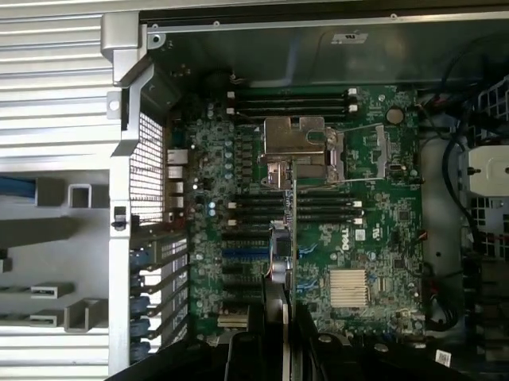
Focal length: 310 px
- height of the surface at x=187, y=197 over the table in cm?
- 2 cm
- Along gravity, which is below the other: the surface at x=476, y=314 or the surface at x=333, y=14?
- the surface at x=476, y=314
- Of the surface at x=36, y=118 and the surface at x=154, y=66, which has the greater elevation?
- the surface at x=154, y=66
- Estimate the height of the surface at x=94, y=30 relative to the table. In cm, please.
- 0 cm
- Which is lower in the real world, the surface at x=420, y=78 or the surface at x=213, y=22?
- the surface at x=420, y=78
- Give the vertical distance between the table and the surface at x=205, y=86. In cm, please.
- 3 cm
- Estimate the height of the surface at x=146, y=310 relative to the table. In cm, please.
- 13 cm
